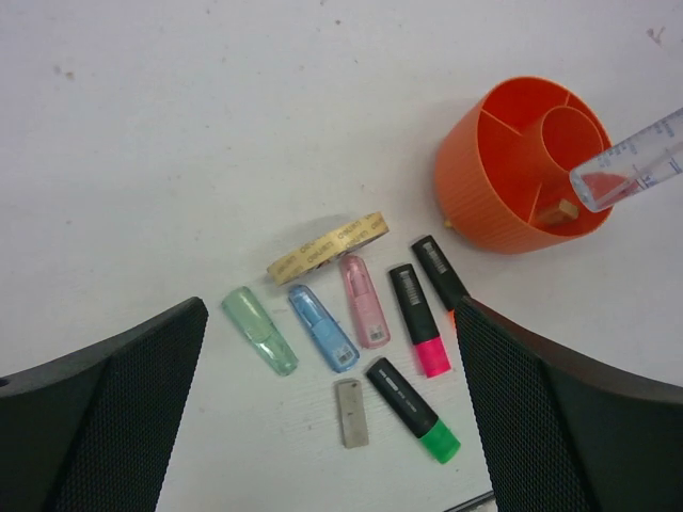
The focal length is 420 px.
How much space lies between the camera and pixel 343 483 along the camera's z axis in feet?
1.164

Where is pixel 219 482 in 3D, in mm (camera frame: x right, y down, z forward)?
(-104, 180, 332)

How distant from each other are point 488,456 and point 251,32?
431 millimetres

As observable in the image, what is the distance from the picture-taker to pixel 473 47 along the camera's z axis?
1.563 feet

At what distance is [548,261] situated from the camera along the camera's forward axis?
44.6 centimetres

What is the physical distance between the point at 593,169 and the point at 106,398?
0.286 m

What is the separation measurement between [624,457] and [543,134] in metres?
0.348

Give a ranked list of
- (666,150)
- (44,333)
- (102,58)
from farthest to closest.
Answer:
(102,58)
(44,333)
(666,150)

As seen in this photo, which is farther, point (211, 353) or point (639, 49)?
point (639, 49)

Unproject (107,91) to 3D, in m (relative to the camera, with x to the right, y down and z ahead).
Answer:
(-0.216, -0.151, 0.368)

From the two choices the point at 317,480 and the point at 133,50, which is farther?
the point at 133,50

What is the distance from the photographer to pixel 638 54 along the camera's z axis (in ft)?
1.770

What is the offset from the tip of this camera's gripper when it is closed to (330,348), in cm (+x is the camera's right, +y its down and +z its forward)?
(-0.7, 5.3, 21.3)

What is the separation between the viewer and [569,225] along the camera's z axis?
38.8 cm

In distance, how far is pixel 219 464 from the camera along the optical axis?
33.5 centimetres

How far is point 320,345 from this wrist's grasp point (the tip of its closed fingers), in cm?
22.0

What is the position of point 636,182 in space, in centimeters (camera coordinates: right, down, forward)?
(17.3, -4.6, 24.7)

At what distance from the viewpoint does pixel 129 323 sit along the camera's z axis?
33.8cm

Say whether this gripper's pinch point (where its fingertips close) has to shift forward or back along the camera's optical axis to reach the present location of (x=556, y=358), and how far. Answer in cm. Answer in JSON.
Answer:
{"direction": "back", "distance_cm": 5.8}

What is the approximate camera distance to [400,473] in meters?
0.368

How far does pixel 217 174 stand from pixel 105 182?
93 mm

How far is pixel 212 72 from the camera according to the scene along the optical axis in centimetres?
39.6

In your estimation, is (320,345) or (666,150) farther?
(320,345)

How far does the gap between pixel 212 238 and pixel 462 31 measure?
0.368 m

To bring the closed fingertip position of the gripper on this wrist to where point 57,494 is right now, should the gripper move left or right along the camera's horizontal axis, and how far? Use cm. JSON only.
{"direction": "left", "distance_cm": 4.4}

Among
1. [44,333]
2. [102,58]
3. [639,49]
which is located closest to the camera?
[44,333]

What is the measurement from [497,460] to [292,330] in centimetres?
27.2
